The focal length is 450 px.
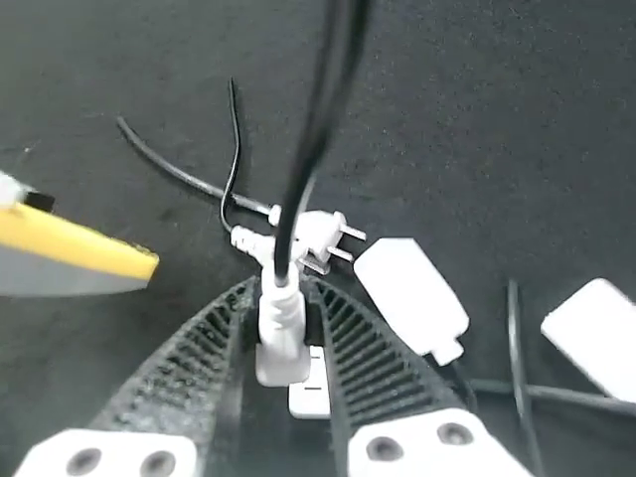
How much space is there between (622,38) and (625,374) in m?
0.24

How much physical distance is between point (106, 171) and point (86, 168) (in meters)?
0.01

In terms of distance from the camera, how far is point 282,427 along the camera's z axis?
0.615 ft

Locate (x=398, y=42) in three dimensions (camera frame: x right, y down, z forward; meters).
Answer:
(0.060, -0.131, 0.312)

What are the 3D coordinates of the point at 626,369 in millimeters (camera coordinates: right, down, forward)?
(120, 53, 173)

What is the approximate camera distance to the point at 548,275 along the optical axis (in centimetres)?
21.7

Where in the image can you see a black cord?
(283,248)

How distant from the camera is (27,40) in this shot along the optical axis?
335 millimetres

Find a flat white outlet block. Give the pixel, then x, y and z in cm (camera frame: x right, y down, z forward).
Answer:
[309,397], at (-0.1, 6.5, 17.7)

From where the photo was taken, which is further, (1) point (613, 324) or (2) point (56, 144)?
(2) point (56, 144)

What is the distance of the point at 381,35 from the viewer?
317 millimetres

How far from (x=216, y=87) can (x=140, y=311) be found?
0.513 feet

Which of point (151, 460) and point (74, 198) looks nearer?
point (151, 460)

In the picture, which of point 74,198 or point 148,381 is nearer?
point 148,381

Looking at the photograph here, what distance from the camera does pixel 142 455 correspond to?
0.233 ft

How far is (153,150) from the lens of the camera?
0.893 ft

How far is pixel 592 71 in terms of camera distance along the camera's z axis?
0.949 feet

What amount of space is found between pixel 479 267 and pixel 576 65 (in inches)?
6.70

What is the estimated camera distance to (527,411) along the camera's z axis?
0.18 metres
